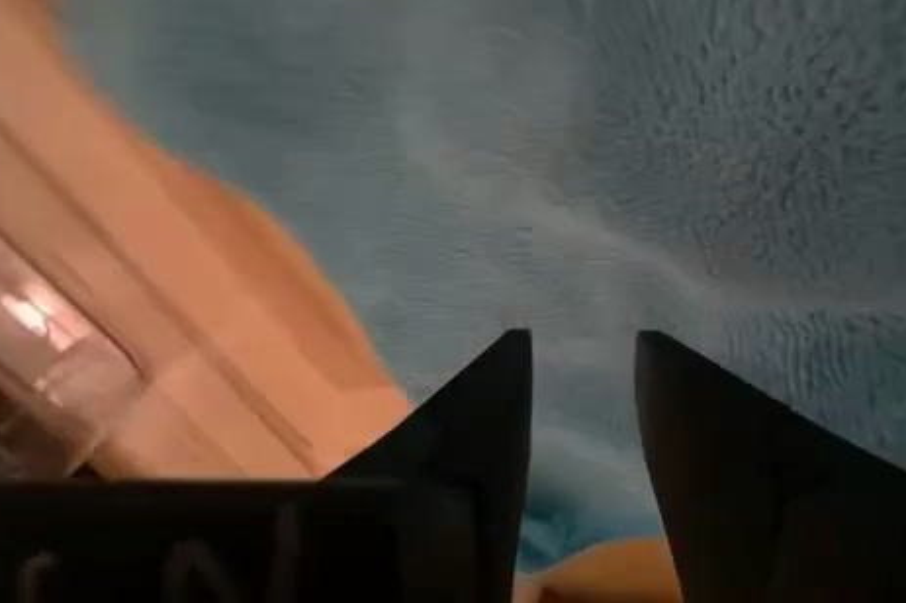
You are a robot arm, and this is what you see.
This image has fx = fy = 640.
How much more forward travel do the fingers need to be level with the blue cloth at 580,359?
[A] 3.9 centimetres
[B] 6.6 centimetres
A
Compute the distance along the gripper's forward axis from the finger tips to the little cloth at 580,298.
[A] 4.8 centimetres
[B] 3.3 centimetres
B
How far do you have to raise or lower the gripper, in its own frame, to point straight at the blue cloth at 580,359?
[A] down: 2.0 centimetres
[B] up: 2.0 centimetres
A
